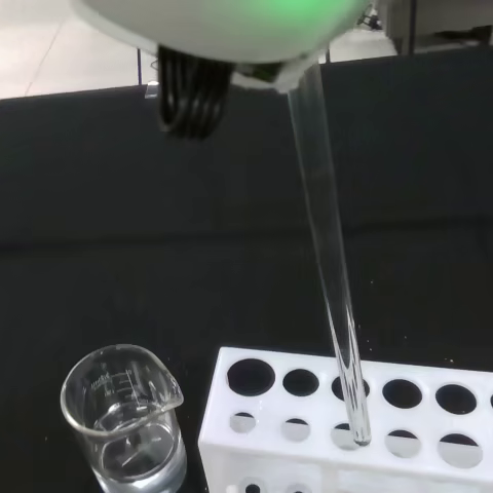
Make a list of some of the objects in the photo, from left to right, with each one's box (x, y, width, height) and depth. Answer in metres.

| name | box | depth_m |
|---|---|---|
| glass beaker | [61, 345, 125, 148] | 0.443 |
| white test tube rack | [198, 348, 295, 145] | 0.362 |

